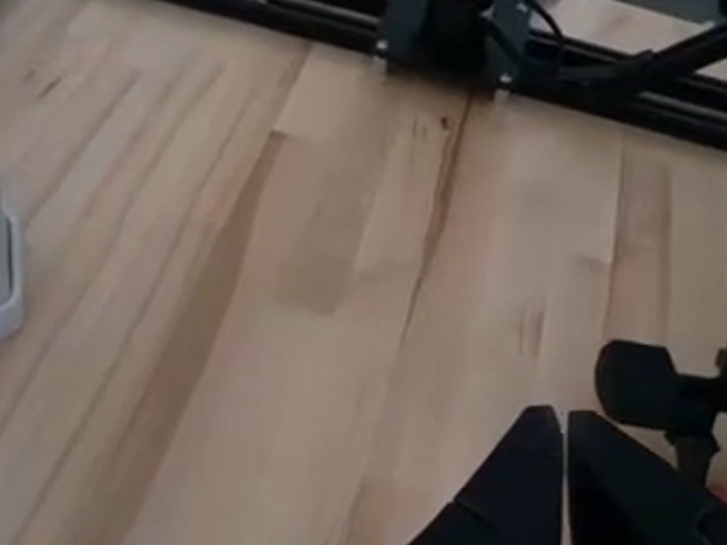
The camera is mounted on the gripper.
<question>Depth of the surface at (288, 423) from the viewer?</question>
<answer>It's 452 mm away.</answer>
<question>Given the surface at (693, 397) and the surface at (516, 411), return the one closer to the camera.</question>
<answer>The surface at (693, 397), it seems.</answer>
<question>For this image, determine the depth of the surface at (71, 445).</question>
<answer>438 mm, roughly.</answer>
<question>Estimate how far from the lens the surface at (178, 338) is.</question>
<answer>The camera is 485 mm from the surface at (178, 338).</answer>
